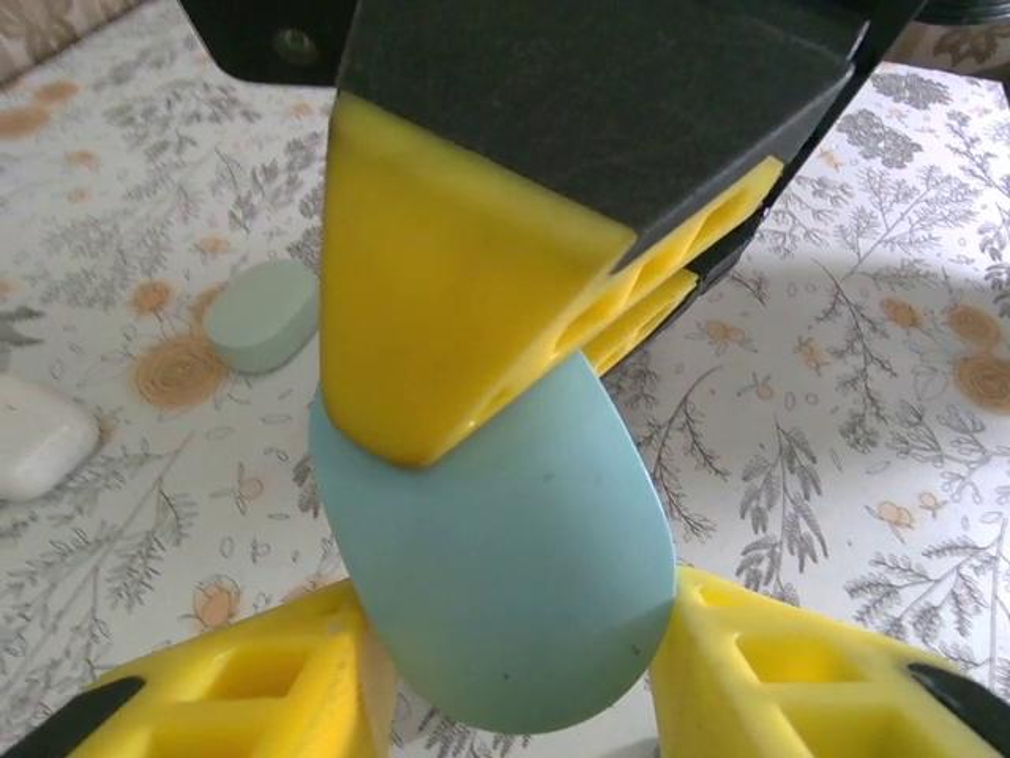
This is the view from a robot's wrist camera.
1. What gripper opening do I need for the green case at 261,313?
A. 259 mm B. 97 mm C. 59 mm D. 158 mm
C. 59 mm
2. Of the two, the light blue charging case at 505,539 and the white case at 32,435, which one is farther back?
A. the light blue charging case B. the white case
B. the white case
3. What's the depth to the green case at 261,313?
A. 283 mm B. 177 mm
A. 283 mm
